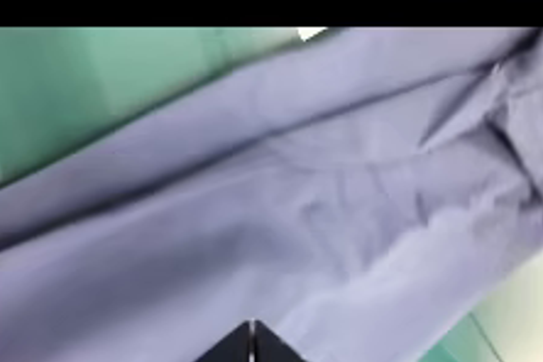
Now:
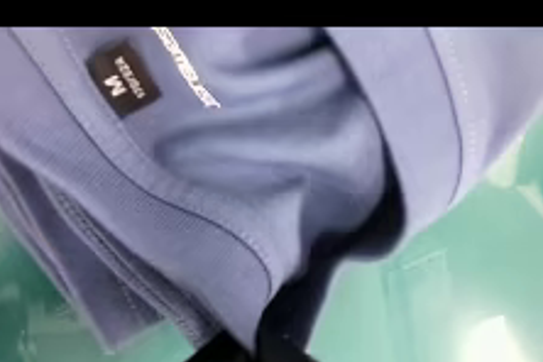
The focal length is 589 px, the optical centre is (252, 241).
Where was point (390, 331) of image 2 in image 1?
out of view
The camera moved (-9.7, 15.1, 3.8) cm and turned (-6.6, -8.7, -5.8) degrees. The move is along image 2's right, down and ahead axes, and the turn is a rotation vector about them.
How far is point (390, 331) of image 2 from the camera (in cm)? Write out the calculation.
In image 1: out of view, so can't triangulate
Depth ~ 28.8 cm
